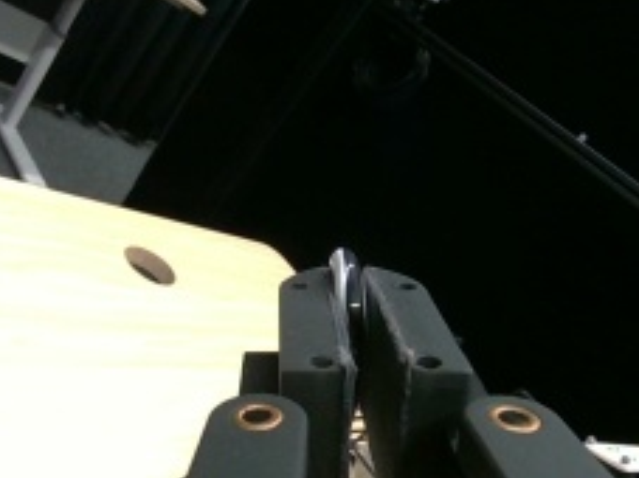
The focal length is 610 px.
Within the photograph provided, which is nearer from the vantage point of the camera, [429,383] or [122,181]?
[429,383]

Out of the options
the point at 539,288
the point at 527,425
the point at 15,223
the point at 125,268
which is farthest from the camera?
the point at 539,288

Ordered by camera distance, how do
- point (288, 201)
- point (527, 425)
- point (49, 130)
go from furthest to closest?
point (49, 130)
point (288, 201)
point (527, 425)

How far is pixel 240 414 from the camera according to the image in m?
0.069

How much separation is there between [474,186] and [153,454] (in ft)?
4.117

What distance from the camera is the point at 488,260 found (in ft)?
4.680

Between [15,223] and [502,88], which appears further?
[502,88]

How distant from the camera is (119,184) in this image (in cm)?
229.2

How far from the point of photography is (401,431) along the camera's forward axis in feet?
0.255

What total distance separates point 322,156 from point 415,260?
43.2cm

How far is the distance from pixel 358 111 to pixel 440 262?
501 mm

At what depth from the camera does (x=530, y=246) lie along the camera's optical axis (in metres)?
1.375

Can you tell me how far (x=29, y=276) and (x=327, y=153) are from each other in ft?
4.574

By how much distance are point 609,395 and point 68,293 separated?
1.149m

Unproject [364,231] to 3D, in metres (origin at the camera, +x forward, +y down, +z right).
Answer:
(1.635, -0.017, 0.118)

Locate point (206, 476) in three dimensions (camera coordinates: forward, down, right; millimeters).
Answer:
(59, 24, -11)

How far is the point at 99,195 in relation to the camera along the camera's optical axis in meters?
2.103

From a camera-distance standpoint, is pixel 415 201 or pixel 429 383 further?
pixel 415 201

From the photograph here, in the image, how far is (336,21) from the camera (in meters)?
1.649

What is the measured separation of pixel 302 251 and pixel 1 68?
1425mm

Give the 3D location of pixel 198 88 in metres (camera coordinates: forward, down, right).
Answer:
(1.583, -0.385, -0.311)

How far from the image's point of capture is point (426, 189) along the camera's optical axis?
1552 mm

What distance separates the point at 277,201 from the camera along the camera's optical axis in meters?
1.821
